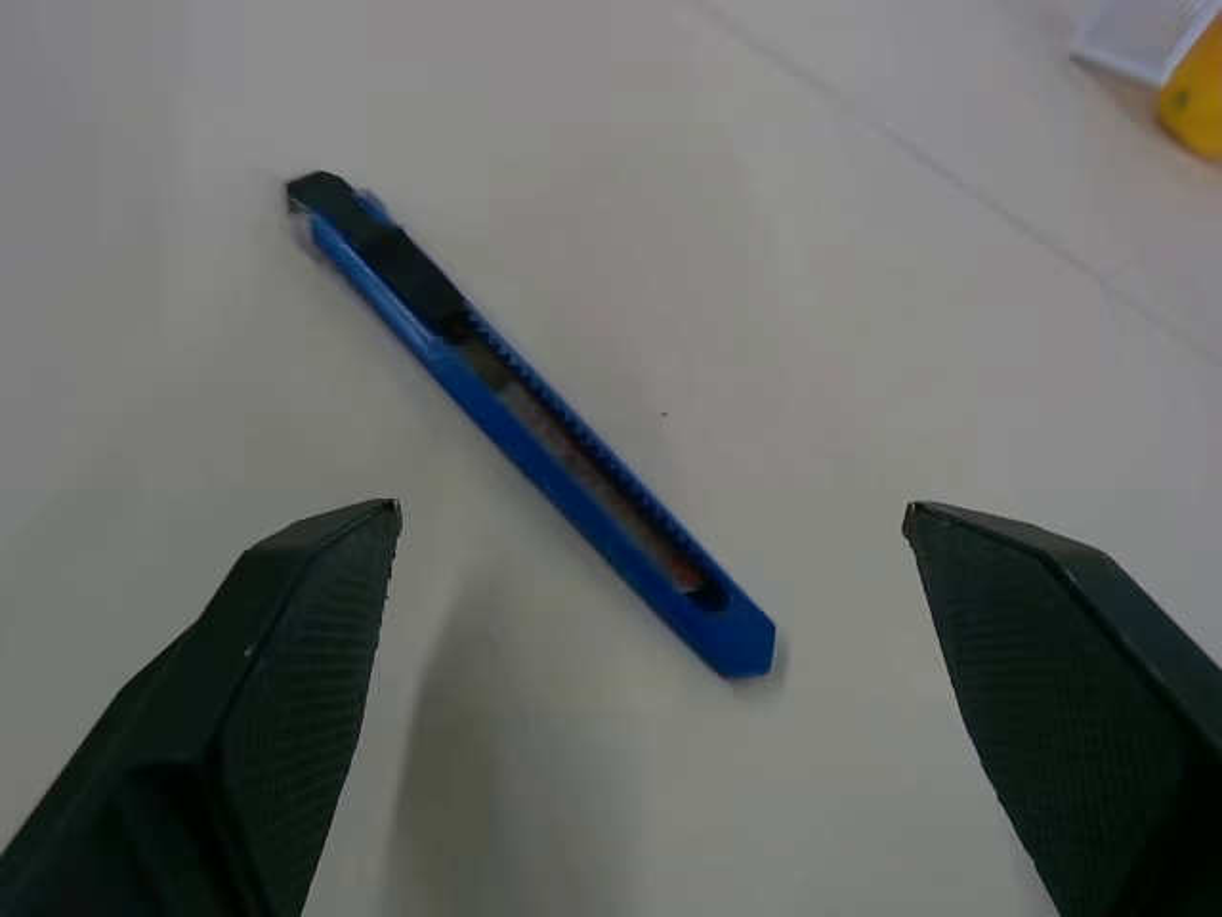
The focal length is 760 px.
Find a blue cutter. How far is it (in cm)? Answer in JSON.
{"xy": [346, 228], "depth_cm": 14.3}
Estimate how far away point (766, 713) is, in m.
0.128
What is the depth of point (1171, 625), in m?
0.064
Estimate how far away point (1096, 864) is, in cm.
6.3
